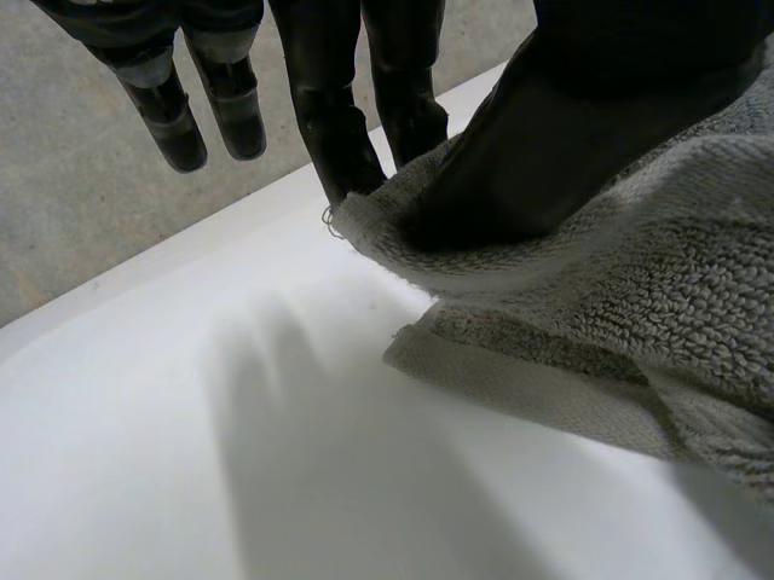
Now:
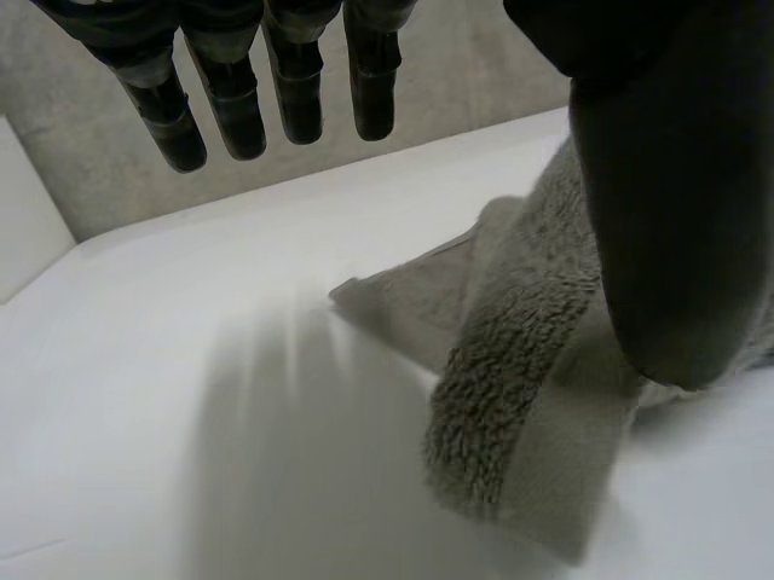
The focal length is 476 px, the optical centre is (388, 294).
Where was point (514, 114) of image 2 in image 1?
[442, 86]
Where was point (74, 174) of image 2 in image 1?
out of view
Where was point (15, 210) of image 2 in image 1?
out of view
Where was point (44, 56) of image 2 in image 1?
out of view
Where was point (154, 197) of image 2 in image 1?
[50, 272]
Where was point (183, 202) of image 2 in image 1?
[89, 269]
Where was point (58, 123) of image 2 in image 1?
out of view
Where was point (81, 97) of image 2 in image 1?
out of view
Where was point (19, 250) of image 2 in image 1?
out of view
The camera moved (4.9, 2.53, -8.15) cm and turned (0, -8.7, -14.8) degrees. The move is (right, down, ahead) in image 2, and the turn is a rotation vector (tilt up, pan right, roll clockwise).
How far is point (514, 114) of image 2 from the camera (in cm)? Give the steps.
Same point in image 1: (442, 86)
Lens distortion: small
Corrected for the turn = (442, 86) rotated by (0, 8.7, 14.8) degrees = (570, 109)
Shift in x = 570 - 514 = 56 px
Pixels from centre = 570 - 388 = 182 px
Depth = (focal length * move right - pixels from centre * move ahead) / shift = (476 * 4.9 - 182 * (-8.15)) / 56 = (2332.4 - (-1483.3)) / 56 = 3815.7 / 56 = 68.1 cm
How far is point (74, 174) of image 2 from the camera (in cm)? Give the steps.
Same point in image 1: out of view, so can't triangulate
Depth ≈ 59.9 cm
